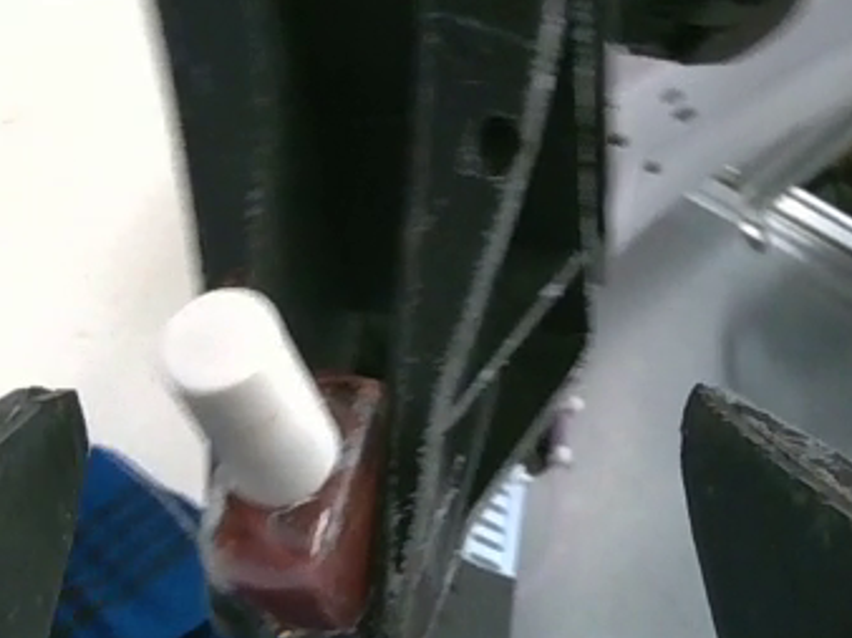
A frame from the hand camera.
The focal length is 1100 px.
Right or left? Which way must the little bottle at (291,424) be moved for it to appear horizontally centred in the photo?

Right.

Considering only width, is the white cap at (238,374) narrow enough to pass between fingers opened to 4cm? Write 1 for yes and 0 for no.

1

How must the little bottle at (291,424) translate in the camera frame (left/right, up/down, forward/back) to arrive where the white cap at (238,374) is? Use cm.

0.5cm to the left; 0.8cm up; 1.2cm back.

